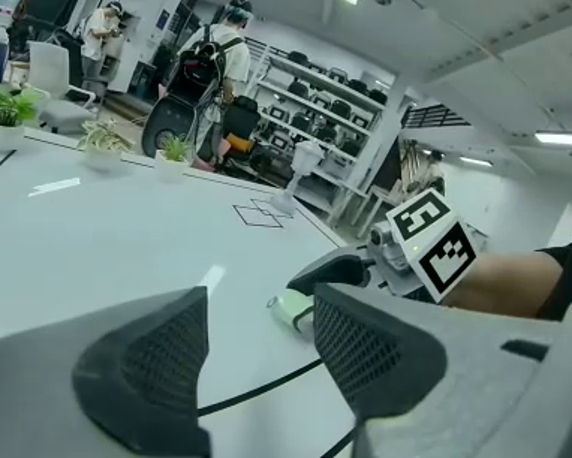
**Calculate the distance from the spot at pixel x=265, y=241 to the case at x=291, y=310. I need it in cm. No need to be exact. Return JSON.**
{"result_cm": 17}

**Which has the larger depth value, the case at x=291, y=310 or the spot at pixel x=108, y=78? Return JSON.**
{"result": "spot at pixel x=108, y=78"}

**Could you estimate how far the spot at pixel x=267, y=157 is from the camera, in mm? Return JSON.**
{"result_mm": 3135}

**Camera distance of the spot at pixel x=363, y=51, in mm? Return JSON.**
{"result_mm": 2888}

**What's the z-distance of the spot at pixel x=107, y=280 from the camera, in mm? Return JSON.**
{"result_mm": 181}

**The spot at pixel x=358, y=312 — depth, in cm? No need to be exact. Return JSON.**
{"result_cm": 9}

